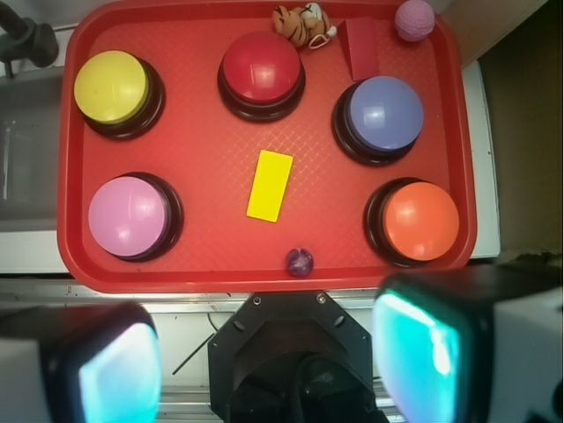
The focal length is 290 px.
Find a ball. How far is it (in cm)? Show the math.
Pixel: (300, 261)
Endpoints: (299, 248), (299, 277)
Apparent span = 277 − 248 = 29 px
Actual span ≈ 2.5 cm
Depth = focal length × actual span / apparent span = 290 × 2.5 / 29 = 25.0 cm
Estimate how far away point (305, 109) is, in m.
0.293
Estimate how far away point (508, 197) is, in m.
0.291
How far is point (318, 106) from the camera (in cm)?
29.4
